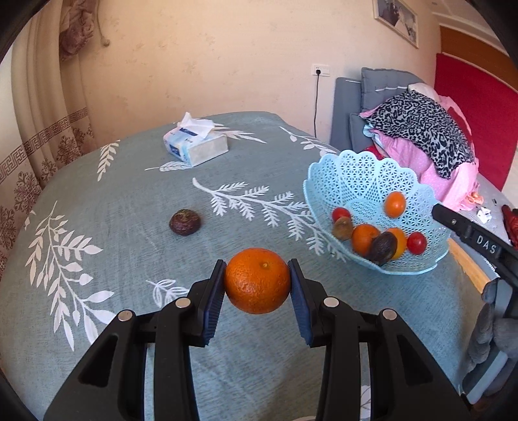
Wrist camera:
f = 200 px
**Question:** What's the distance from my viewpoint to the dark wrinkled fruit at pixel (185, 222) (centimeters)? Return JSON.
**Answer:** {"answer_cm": 23.6}

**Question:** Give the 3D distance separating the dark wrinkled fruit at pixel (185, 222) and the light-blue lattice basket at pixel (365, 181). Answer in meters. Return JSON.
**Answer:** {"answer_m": 0.279}

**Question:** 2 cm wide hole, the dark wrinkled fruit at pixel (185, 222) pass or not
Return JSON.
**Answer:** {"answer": false}

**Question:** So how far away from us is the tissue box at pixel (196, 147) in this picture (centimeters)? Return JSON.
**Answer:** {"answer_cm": 34.5}

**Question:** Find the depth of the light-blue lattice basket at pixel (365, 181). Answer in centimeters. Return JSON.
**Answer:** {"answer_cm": 28.9}

